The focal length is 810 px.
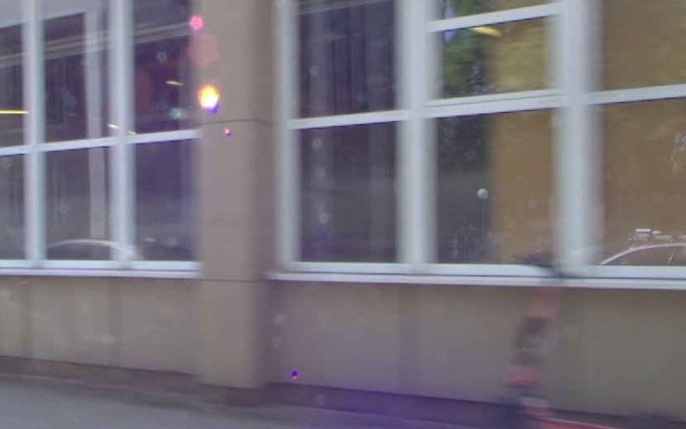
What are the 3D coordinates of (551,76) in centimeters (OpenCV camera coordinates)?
(147, -95, 606)

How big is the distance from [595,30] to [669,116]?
2.46ft

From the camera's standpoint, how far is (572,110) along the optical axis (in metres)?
5.89

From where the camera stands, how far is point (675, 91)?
5630 mm

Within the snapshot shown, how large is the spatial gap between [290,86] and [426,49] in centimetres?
120

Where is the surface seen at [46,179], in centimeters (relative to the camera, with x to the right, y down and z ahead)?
(-305, -35, 805)

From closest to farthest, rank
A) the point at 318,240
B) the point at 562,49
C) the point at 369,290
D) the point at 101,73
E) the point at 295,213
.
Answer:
1. the point at 562,49
2. the point at 369,290
3. the point at 295,213
4. the point at 318,240
5. the point at 101,73

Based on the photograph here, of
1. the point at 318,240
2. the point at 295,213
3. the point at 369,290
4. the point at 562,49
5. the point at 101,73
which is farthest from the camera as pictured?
the point at 101,73

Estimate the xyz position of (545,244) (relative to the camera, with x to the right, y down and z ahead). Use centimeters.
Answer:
(145, 22, 607)

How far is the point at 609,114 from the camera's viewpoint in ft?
19.3

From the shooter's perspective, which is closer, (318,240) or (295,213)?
(295,213)

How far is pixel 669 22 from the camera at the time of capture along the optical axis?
18.8 feet

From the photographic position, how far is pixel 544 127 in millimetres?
6062

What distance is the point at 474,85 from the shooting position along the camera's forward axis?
25.1 metres

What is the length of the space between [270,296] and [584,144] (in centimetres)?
261

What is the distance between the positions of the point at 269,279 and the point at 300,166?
100 cm

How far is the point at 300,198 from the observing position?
6.90 meters

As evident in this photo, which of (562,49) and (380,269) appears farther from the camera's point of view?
(380,269)

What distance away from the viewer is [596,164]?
5835 millimetres

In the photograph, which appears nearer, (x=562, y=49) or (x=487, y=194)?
(x=562, y=49)

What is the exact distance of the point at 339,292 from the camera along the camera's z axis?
6.43 m

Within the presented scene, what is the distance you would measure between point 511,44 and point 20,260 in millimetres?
5301

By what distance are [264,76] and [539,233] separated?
7.99ft
